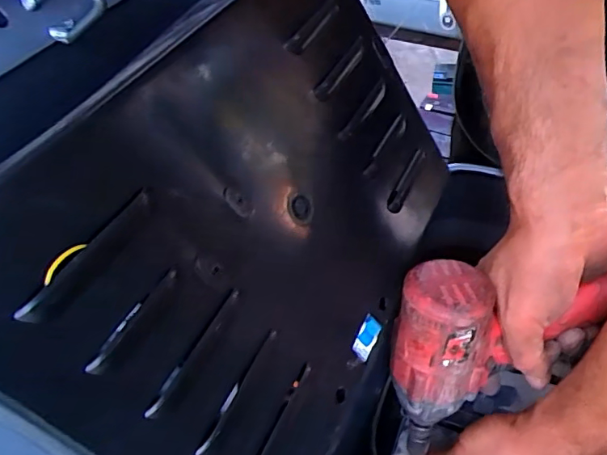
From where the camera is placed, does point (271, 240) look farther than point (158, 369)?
Yes

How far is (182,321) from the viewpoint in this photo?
0.22m

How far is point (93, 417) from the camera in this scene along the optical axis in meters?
0.19

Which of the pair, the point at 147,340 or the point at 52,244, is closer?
the point at 52,244

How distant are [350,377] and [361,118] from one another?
15.6 cm

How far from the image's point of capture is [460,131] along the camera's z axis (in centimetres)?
50.5

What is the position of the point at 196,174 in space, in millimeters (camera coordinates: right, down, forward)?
(-45, -23, 226)

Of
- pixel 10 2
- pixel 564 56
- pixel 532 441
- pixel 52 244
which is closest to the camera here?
pixel 52 244

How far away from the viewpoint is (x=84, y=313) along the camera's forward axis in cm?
19.1

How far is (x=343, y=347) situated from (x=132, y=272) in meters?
0.13

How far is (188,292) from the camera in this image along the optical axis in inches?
8.64

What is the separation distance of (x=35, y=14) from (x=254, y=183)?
12.8 cm

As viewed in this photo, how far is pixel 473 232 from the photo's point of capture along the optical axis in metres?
0.51

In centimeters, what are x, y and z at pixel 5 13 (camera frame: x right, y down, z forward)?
(-13.3, -9.7, 24.8)

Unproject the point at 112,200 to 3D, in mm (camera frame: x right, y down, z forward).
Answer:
(-70, -10, 201)

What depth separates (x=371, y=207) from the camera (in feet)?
1.05

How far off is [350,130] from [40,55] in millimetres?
163

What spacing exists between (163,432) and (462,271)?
0.670 feet

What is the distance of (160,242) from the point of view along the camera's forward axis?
212 mm

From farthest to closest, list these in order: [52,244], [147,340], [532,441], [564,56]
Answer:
[532,441], [564,56], [147,340], [52,244]

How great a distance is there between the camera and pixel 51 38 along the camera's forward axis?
25.8 cm

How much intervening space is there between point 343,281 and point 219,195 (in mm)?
95

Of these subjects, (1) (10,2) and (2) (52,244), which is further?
(1) (10,2)
